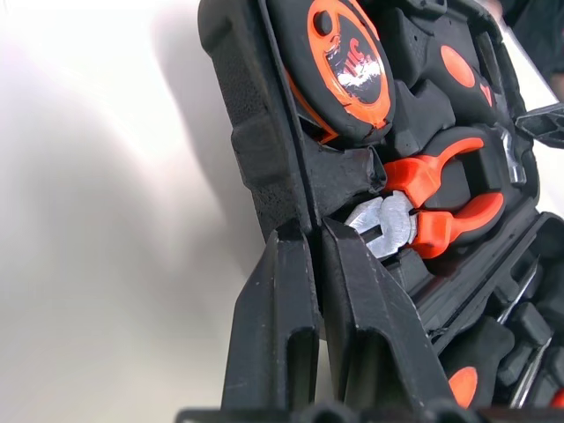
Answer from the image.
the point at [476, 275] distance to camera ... 15 cm
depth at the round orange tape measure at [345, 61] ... 11 cm
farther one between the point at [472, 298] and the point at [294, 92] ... The point at [472, 298]
